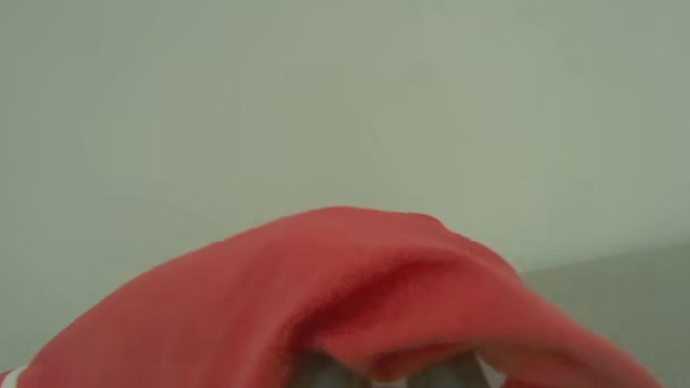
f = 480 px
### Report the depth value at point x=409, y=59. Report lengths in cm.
39.0

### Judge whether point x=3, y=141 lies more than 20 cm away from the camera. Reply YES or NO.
YES

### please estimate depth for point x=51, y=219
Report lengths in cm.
40.9

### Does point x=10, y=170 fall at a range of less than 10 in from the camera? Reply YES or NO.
NO

